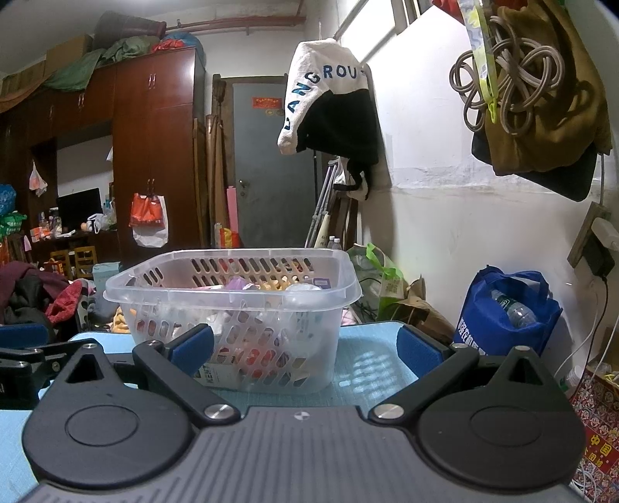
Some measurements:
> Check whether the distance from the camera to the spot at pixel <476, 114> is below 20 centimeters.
Nope
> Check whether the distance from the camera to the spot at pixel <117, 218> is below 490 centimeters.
Yep
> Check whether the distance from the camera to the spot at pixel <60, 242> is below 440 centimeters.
Yep
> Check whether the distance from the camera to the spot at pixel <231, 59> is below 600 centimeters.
Yep
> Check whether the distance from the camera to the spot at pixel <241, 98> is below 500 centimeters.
Yep
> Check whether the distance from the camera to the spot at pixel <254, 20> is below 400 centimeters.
Yep
